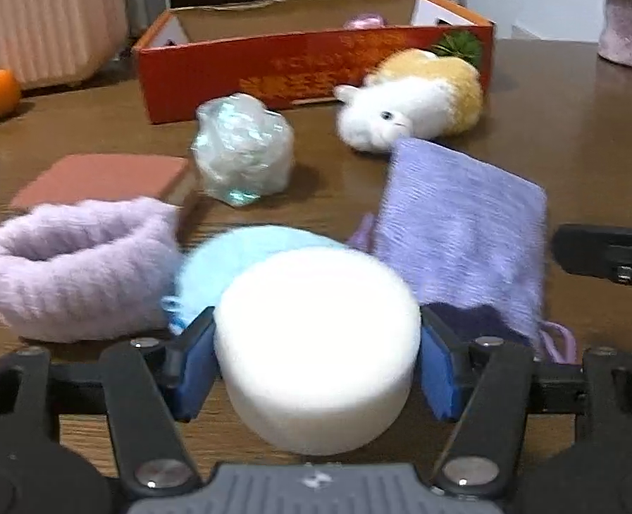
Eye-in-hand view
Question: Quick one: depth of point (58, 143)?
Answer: Somewhere near 43.4 centimeters.

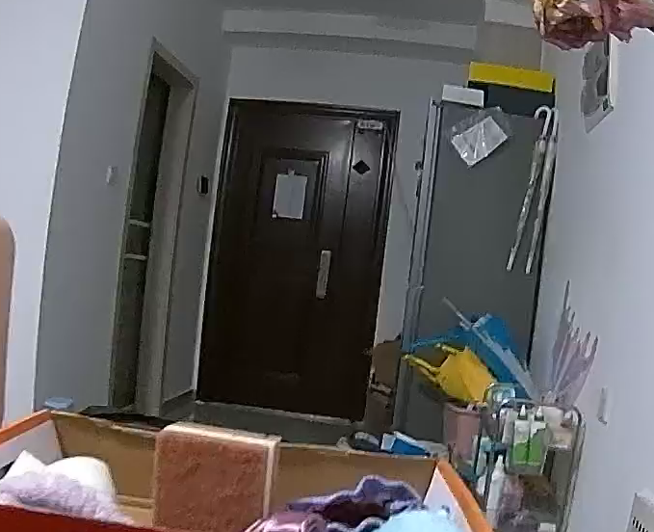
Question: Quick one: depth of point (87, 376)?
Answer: Somewhere near 327.1 centimeters.

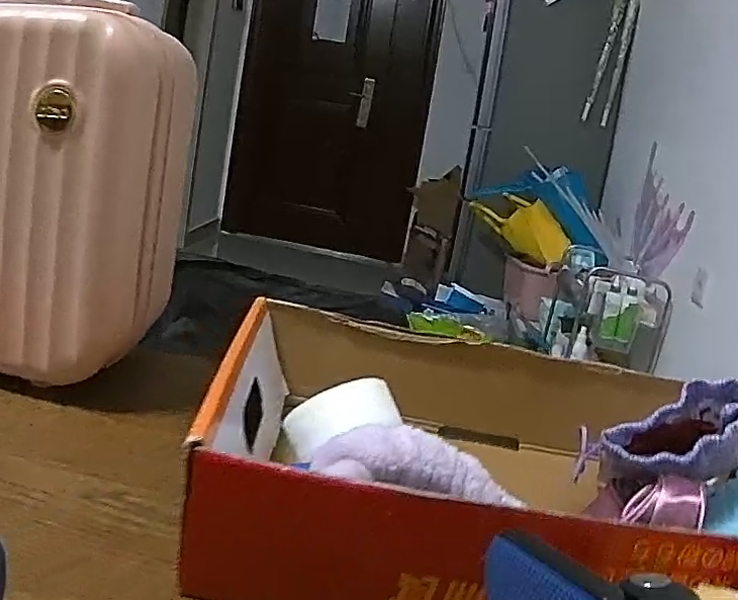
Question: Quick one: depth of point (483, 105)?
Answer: Somewhere near 289.6 centimeters.

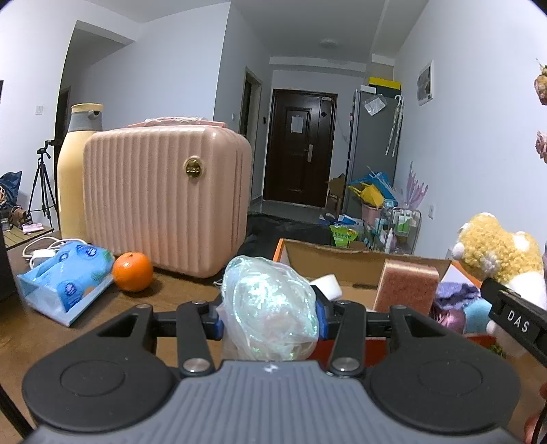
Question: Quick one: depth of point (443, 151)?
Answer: Somewhere near 137.7 centimeters.

